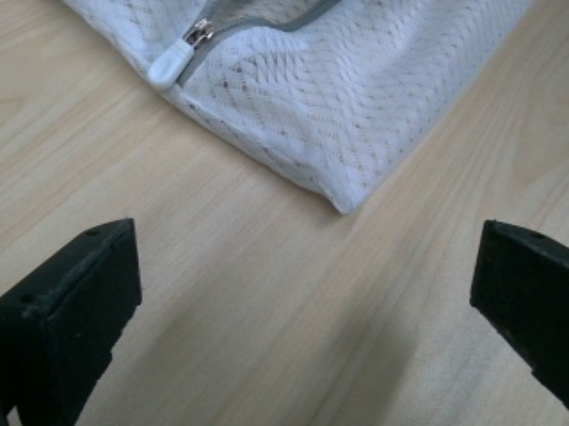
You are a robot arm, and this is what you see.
Q1. Compute the depth of the point at (x=120, y=313) in camera coordinates. Roughly is fine. Reply in plain English.
A1. The point at (x=120, y=313) sits about 8 cm away.

Q2. Between the point at (x=329, y=217) and the point at (x=120, y=313), what's the distance? Roughly is fine. Reply in plain English.
A2. 8 cm

Q3. Find the distance between the point at (x=128, y=61) and the camera. Roughly is fine. Reply in plain English.
A3. About 15 cm.

Q4. Tell me how far into the scene the point at (x=544, y=220) sits, measured from the camera. Roughly is fine. Reply in plain English.
A4. Approximately 14 cm.

Q5. What is the distance between the camera and the point at (x=527, y=192)? Roughly is fine. Reply in plain English.
A5. It's 15 cm away.

Q6. Judging from the image, how far is the point at (x=406, y=268) from the point at (x=128, y=61)? Roughly is fine. Reply in plain English.
A6. Estimated: 13 cm.

